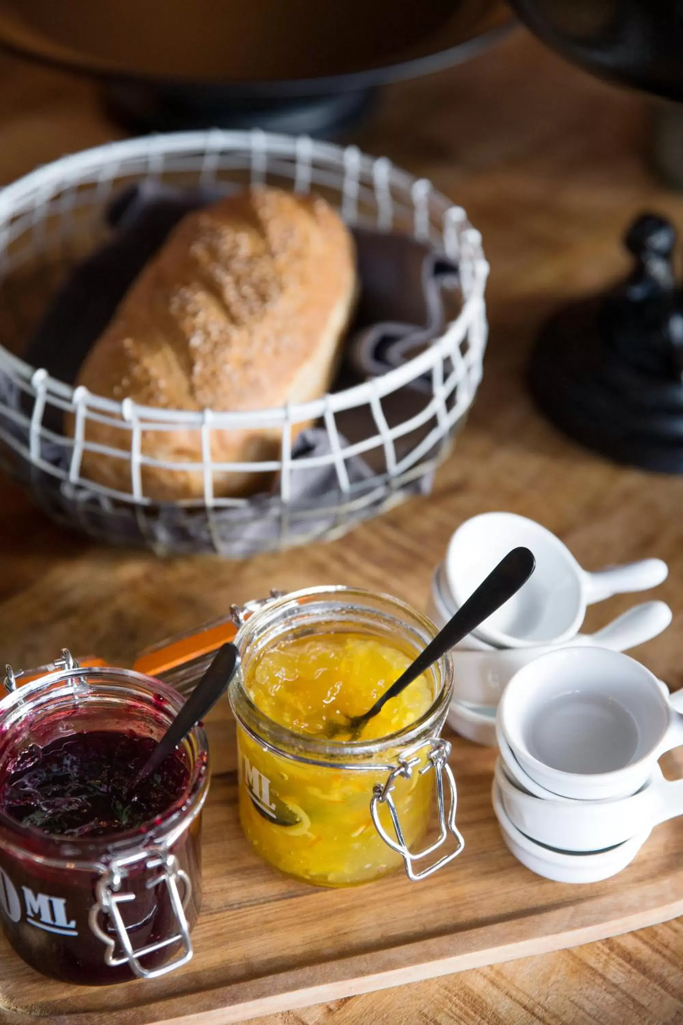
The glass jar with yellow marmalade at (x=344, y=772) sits 60.2 cm from the camera.
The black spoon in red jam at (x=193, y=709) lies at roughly 58.3 cm from the camera.
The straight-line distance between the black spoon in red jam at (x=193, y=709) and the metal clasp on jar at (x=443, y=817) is 10.8 cm.
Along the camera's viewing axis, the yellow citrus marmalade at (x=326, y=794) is 61.1 cm out.
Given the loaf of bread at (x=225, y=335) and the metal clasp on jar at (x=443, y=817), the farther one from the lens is the loaf of bread.
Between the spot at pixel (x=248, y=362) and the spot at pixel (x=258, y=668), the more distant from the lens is the spot at pixel (x=248, y=362).
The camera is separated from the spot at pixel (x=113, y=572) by 79.9 cm.
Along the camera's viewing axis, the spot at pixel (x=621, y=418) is 86.4 cm out.
